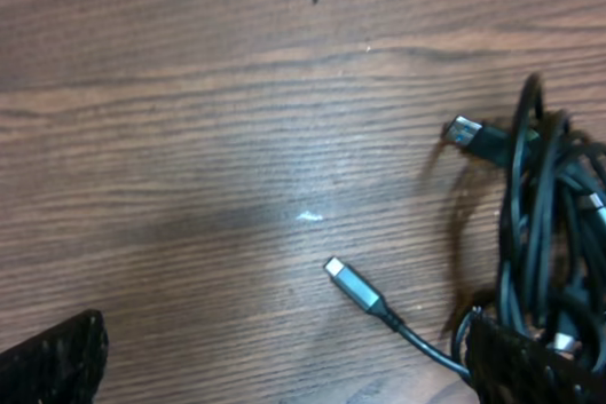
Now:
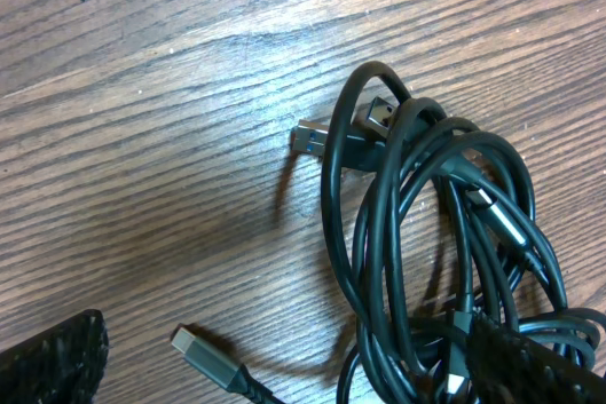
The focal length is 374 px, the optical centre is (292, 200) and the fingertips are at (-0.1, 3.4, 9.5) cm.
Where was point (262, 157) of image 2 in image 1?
[419, 139]
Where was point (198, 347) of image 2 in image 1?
[347, 275]
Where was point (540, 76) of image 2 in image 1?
out of view
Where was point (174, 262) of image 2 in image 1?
[338, 203]
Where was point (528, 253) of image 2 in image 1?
out of view
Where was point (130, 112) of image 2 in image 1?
[330, 85]
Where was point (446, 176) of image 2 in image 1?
[562, 181]
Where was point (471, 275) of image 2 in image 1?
[579, 262]
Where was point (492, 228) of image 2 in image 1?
[596, 230]
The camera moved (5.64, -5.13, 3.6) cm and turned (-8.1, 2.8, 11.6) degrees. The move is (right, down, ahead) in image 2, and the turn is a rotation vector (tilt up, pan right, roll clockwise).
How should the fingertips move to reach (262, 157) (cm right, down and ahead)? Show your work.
In image 1: (419, 139)
Lens distortion: small
Corrected for the turn = (419, 139) rotated by (8.1, -2.8, -11.6) degrees = (383, 61)
Disparity in x = 383 - 262 = 121 px
Pixels from centre = 383 - 292 = 91 px
Depth = (focal length · move right - pixels from centre · move ahead) / disparity = (374 · 5.64 - 91 · 3.6) / 121 = (2109.36 - 327.6) / 121 = 1781.76 / 121 = 14.7 cm
Right of the camera = (x - centre x) · depth / focal length = (262 - 292) · 14.7 / 374 = -1.2 cm
Down from the camera = (y - centre y) · depth / focal length = (157 - 200) · 14.7 / 374 = -1.7 cm
Offset = (right, down, depth) - fingertips = (-1.2, -1.7, 14.7) - (-0.1, 3.4, 9.5) = (-1.1, -5.1, 5.2) cm
Between the fingers? no
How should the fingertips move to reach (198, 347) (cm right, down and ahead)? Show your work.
In image 1: (347, 275)
Lens distortion: small
Corrected for the turn = (347, 275) rotated by (8.1, -2.8, -11.6) degrees = (336, 211)
Disparity in x = 336 - 198 = 138 px
Pixels from centre = 336 - 292 = 44 px
Depth = (focal length · move right - pixels from centre · move ahead) / disparity = (374 · 5.64 - 44 · 3.6) / 138 = (2109.36 - 158.4) / 138 = 1950.96 / 138 = 14.1 cm
Right of the camera = (x - centre x) · depth / focal length = (198 - 292) · 14.1 / 374 = -3.5 cm
Down from the camera = (y - centre y) · depth / focal length = (347 - 200) · 14.1 / 374 = 5.5 cm
Offset = (right, down, depth) - fingertips = (-3.5, 5.5, 14.1) - (-0.1, 3.4, 9.5) = (-3.4, 2.1, 4.6) cm
Between the fingers? no
